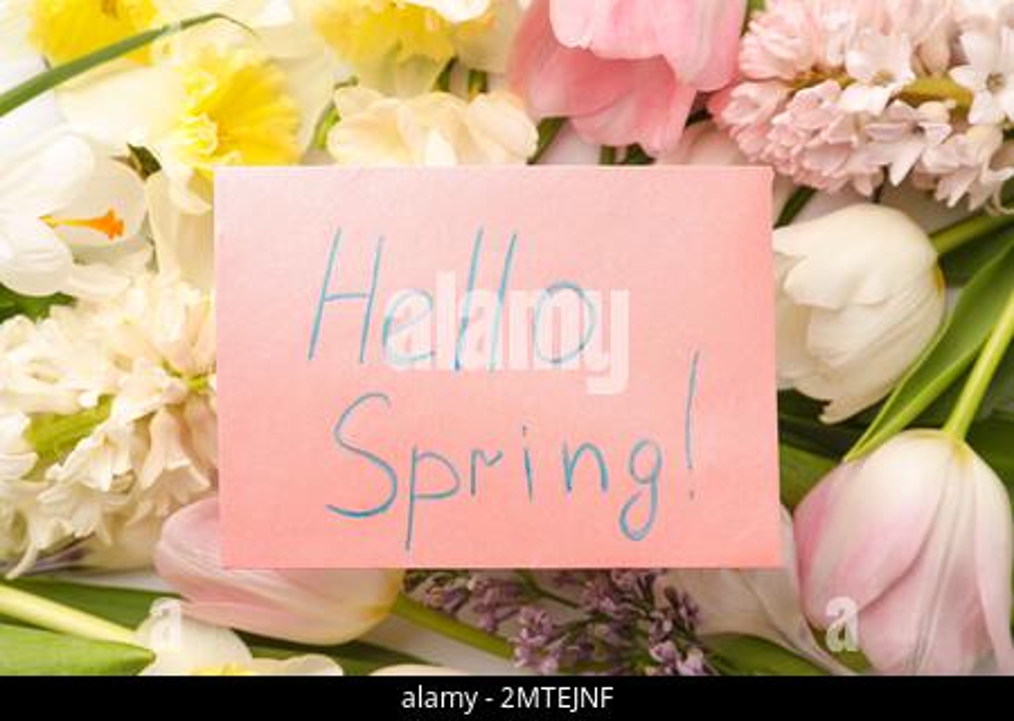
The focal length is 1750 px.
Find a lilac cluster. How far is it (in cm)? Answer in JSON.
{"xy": [575, 618], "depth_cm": 49.0}
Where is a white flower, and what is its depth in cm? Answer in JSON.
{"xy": [855, 305], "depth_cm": 44.7}
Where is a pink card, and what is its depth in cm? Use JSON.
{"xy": [499, 366], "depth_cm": 44.8}
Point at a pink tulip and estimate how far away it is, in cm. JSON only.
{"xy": [269, 589], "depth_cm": 47.1}
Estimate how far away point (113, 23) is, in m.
0.483
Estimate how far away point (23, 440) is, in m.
0.465
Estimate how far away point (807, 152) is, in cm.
45.4
